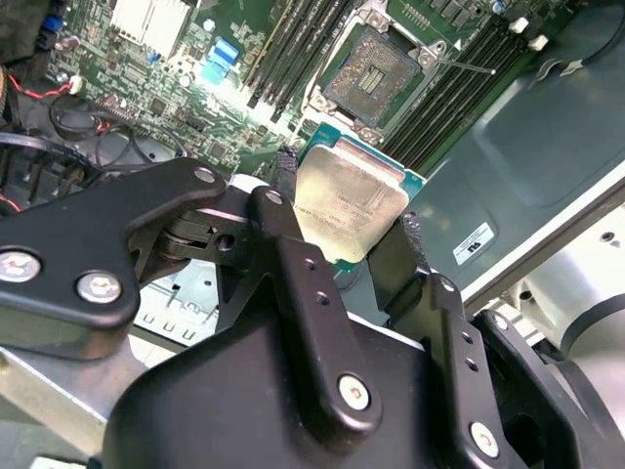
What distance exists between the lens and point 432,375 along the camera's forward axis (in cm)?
8.4

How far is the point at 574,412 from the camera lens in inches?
3.62

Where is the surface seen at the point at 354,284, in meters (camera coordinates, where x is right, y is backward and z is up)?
(0.040, -0.363, -0.049)

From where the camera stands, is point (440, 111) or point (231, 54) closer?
point (231, 54)

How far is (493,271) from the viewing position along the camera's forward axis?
21.3 centimetres

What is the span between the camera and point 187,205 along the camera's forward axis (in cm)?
9.6

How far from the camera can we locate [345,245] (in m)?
0.15

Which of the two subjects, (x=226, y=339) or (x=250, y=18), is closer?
(x=226, y=339)

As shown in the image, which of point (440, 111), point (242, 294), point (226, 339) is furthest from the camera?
point (440, 111)

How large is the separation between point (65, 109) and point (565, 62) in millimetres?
376

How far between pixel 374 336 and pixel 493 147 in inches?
9.70

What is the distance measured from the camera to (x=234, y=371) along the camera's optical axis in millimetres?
63

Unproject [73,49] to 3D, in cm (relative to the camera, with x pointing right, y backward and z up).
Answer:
(-18.1, -29.2, 14.0)

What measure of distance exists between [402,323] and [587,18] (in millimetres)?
272

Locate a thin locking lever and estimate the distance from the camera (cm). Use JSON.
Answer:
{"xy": [470, 66], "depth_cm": 28.7}

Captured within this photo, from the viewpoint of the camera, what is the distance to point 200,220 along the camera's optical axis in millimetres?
102

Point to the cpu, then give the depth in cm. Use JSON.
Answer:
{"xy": [346, 200], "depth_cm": 14.2}

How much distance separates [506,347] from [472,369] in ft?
0.09

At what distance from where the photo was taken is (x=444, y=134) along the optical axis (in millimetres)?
318
